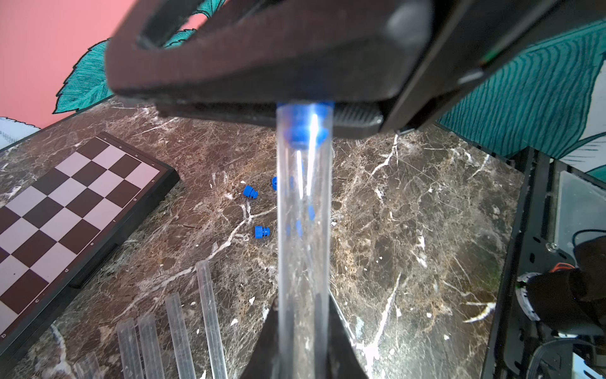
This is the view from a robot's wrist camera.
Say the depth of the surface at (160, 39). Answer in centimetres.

6.3

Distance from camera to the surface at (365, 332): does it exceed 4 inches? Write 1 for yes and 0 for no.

1

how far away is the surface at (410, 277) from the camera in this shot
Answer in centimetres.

29.6

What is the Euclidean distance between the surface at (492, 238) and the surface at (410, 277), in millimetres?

160

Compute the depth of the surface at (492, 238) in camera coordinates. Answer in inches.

13.1

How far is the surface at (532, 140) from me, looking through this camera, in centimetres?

43.0

